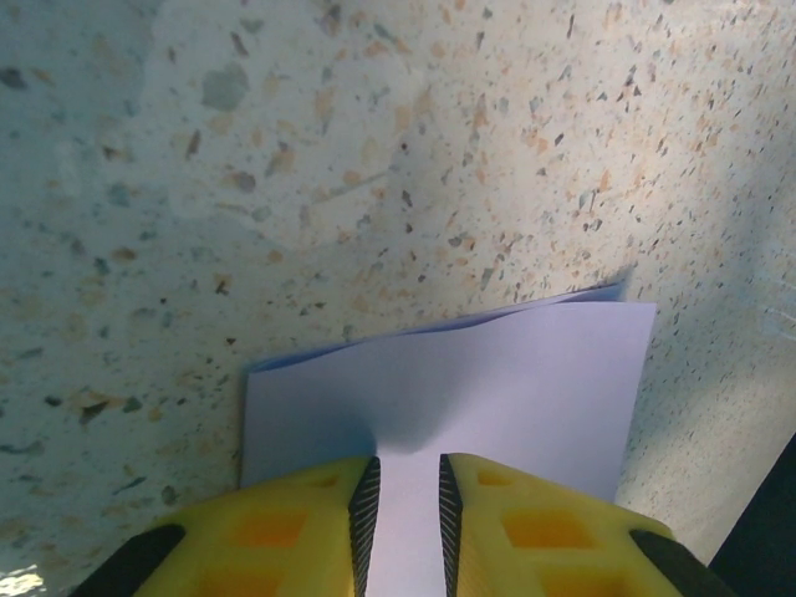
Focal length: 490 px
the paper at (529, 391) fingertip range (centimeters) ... 4.0
